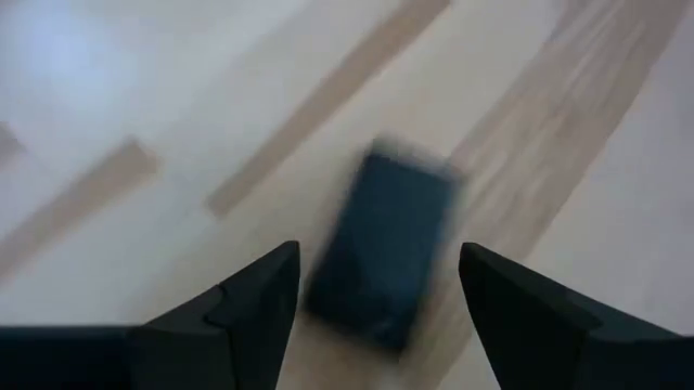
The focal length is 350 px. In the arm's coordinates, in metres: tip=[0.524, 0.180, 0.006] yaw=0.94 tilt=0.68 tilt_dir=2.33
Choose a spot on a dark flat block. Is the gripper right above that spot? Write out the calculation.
Dark flat block: at (385, 249)
Going straight down, the gripper lands at: (382, 257)
Error right in the image ≈ 0.001 m
Error up in the image ≈ 0.002 m
Image right, in the arm's axes = (cos(yaw), sin(yaw)) = (cos(0.94), sin(0.94)) = (0.590, 0.808)
Image up, in the arm's axes = (-sin(yaw), cos(yaw)) = (-0.808, 0.590)
Move = error right · image right + error up · image up = 0.001 · (0.590, 0.808) + 0.002 · (-0.808, 0.590) = (-0.001, 0.002) m
Goal = tip + move = (0.524, 0.180) + (-0.001, 0.002) = (0.523, 0.182) m
Length of the move = √((-0.001)² + 0.002²) = 0.002 m
Lined up (within 0.02 m)? 0.002 < 0.02, so yes
